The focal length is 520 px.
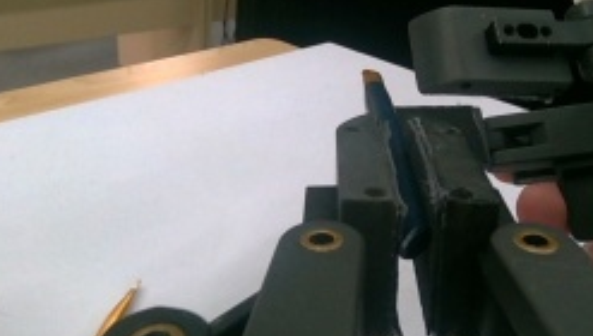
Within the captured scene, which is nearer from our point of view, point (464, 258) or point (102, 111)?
point (464, 258)

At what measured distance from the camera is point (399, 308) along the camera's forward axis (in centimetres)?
25.5

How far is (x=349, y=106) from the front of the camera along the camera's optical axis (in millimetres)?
465

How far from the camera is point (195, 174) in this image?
34.6cm

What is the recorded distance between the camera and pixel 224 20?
1.815 m

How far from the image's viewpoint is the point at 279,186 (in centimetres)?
34.1

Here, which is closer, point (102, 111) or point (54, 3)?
point (102, 111)

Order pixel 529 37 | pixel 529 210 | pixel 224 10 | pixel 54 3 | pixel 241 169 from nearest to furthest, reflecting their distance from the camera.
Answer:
pixel 529 37, pixel 529 210, pixel 241 169, pixel 54 3, pixel 224 10

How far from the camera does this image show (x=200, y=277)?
264 mm

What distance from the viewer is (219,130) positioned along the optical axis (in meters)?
0.404

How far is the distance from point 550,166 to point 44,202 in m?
0.266

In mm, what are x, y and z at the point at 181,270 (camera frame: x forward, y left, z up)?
(267, 57, -51)

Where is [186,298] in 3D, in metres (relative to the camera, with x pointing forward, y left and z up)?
(0.250, 0.051, -0.061)

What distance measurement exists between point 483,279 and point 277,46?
602mm

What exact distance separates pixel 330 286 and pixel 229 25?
1935 millimetres

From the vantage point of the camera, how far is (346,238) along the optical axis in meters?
0.073

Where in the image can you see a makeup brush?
(402, 159)

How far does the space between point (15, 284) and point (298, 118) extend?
0.244 meters
